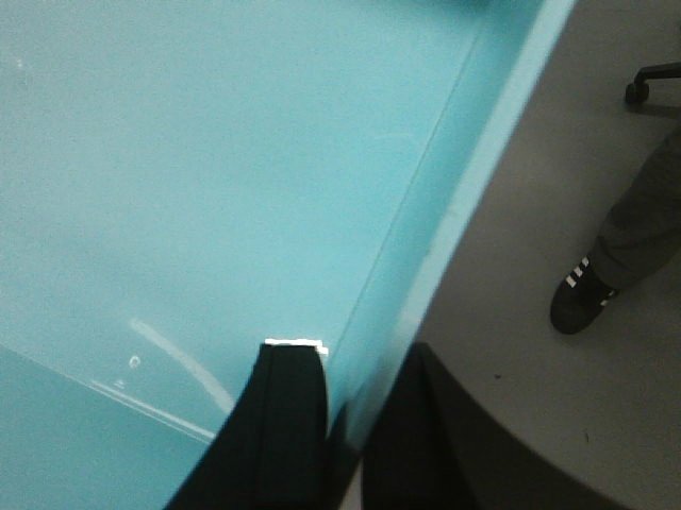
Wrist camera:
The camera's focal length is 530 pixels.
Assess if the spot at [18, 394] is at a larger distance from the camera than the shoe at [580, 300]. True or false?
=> false
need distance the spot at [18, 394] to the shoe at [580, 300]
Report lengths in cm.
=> 118.3 cm
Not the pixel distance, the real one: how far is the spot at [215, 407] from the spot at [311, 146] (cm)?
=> 10.5 cm
